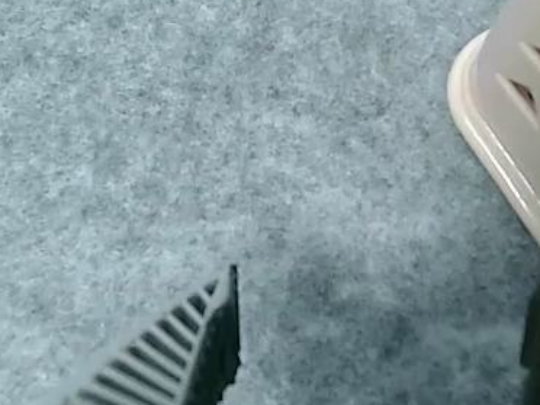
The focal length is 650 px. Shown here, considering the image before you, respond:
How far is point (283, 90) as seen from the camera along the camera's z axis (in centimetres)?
14.9

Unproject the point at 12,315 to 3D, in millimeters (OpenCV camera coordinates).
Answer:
(-54, 24, 143)

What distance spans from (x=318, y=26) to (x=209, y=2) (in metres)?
0.026

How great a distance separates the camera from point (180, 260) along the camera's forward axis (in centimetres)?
14.3

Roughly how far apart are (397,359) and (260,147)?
0.054m

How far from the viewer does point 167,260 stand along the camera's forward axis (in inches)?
5.65

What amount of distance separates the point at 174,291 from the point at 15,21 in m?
0.074

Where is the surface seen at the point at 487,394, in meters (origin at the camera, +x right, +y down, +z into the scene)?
(0.045, 0.040, 0.136)

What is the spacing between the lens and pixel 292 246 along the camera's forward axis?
143 millimetres

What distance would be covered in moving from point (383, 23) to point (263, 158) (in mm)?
43

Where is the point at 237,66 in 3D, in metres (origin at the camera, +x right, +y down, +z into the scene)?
(-0.008, -0.031, 0.150)

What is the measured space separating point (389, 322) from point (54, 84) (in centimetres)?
9.2

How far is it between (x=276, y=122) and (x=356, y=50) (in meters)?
0.025

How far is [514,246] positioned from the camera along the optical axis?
141mm

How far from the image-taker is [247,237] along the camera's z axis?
0.144 metres

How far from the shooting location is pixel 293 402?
5.42 inches

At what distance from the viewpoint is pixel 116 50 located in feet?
0.500

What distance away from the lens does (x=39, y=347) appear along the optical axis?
0.142 m
